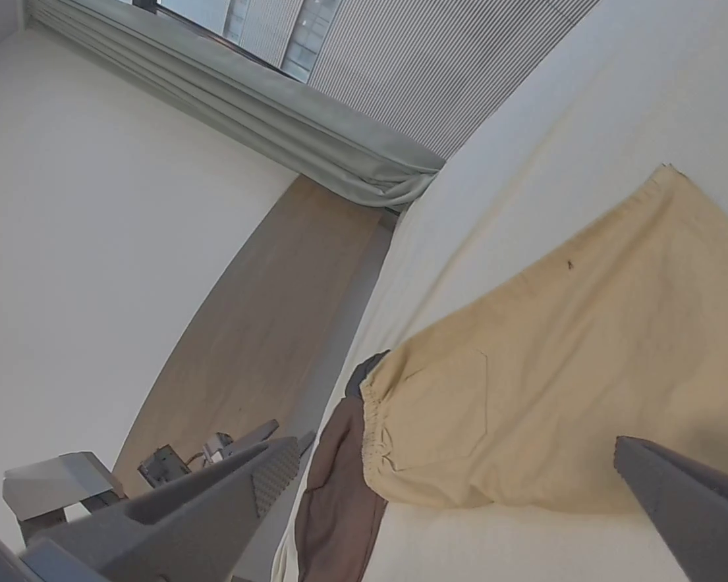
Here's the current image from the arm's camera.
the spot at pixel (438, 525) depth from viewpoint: 12 inches.
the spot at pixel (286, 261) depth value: 48 inches.
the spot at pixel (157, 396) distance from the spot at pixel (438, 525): 36 inches.
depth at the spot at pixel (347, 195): 53 inches.
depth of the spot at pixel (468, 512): 11 inches.
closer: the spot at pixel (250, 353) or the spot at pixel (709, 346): The spot at pixel (709, 346).
